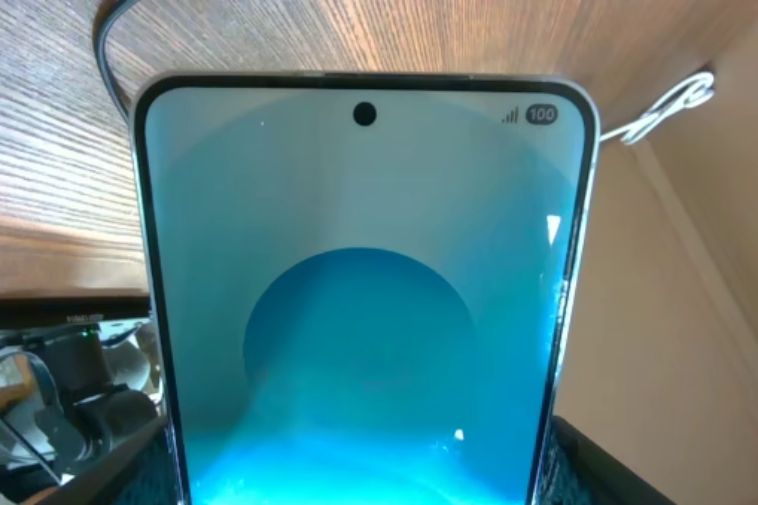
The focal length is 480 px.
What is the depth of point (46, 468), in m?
0.425
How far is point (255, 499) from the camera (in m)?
0.092
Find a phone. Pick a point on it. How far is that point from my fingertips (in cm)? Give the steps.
Where the fingertips would meet: pixel (359, 440), depth: about 9.5 cm
Phone: pixel (365, 200), depth: about 7.5 cm
Forward = object depth - fingertip depth = 7.5 - 9.5 = -2.0 cm
Right of the fingertips: about 0.1 cm
Down from the fingertips: about -4.4 cm
Total distance = sqrt(forward^2 + right^2 + down^2) = sqrt((-2.0)^2 + 0.1^2 + (-4.4)^2) = 4.8 cm
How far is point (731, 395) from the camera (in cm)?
78.3
